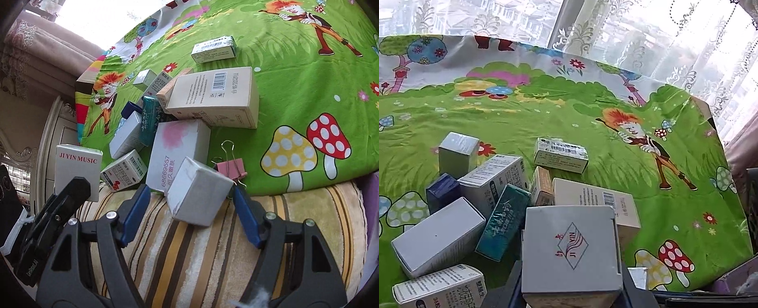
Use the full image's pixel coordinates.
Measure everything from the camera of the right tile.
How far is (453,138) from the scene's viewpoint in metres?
0.277

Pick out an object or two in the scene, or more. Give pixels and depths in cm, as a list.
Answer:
- red logo (571, 246): 9.7 cm

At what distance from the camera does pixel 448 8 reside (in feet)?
1.661

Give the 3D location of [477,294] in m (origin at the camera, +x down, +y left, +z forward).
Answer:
(0.099, 0.067, 0.153)

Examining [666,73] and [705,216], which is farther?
[666,73]

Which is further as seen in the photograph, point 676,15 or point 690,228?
point 676,15

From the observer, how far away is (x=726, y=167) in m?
0.479

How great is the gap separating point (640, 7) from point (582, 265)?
825 mm

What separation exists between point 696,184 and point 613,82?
377 millimetres

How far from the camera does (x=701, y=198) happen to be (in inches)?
17.23

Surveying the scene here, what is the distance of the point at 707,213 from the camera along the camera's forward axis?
0.408 meters

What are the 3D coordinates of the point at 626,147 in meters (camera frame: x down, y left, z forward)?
(-0.014, -0.112, 0.481)

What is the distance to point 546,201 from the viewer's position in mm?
234

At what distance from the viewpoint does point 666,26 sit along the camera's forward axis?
699 millimetres

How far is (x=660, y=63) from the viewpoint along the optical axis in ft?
2.579

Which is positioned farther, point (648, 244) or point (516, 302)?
point (648, 244)

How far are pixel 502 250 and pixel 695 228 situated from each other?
0.312 metres

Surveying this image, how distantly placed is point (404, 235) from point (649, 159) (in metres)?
0.428
